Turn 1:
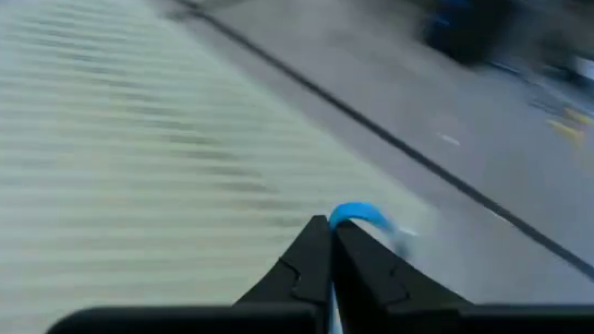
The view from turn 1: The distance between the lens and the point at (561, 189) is 1.80 m.
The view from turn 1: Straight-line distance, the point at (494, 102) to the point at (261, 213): 2.27 m.
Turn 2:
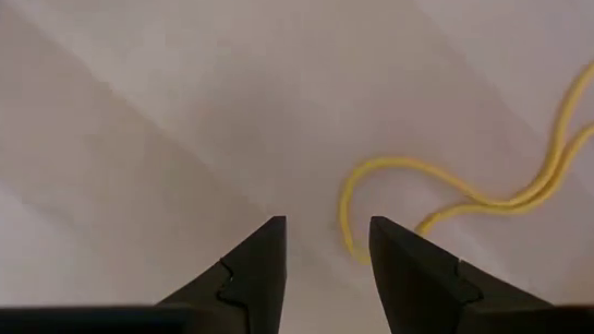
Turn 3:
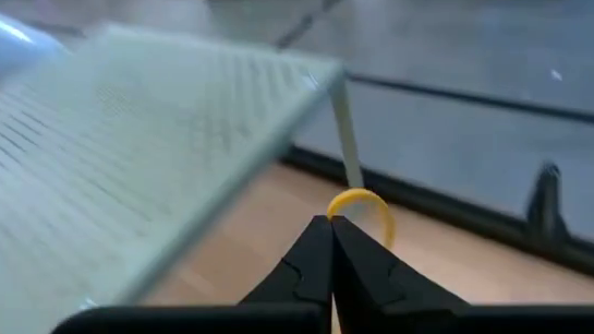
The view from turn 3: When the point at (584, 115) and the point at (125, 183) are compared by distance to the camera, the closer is the point at (125, 183).
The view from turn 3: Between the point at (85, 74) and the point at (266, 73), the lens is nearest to the point at (266, 73).
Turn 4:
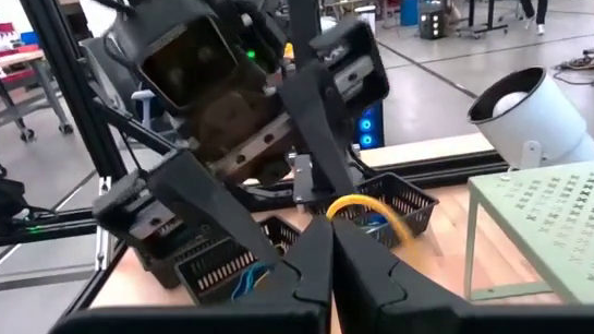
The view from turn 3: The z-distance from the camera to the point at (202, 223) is 0.17 m.
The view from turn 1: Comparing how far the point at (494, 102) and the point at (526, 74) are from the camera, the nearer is the point at (494, 102).
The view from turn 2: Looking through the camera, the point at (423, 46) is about 0.13 m away.
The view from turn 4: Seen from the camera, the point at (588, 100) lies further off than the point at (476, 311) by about 2.87 m.
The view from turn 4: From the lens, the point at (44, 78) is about 4.25 m away.
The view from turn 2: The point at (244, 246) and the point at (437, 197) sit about 0.09 m from each other.
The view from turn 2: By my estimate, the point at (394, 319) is 0.09 m from the camera.
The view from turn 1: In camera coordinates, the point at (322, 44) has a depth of 2.12 m.
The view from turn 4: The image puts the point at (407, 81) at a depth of 4.23 m.
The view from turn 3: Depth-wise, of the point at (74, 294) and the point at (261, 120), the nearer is the point at (74, 294).
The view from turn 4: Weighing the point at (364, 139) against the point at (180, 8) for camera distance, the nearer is the point at (180, 8).
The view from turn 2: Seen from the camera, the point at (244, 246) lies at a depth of 0.08 m.
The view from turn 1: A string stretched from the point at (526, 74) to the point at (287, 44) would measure 1.78 m.
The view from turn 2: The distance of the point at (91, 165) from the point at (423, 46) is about 0.13 m.
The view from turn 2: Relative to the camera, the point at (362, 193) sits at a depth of 0.13 m.
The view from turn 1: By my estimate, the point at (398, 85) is 2.04 m from the camera.
